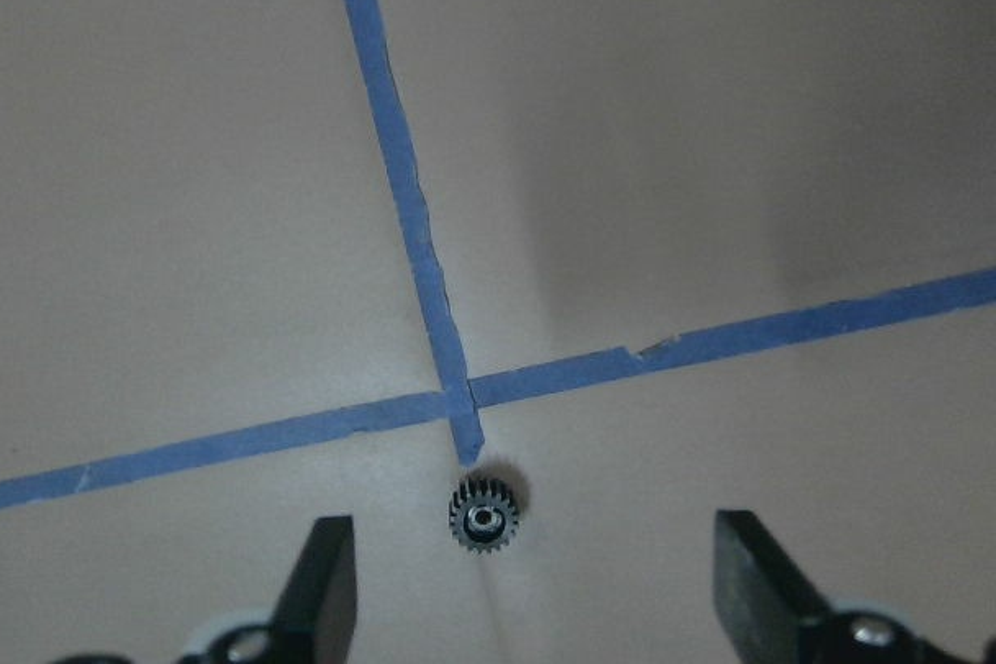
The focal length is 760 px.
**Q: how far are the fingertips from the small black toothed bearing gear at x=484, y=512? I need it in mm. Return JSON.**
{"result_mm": 86}

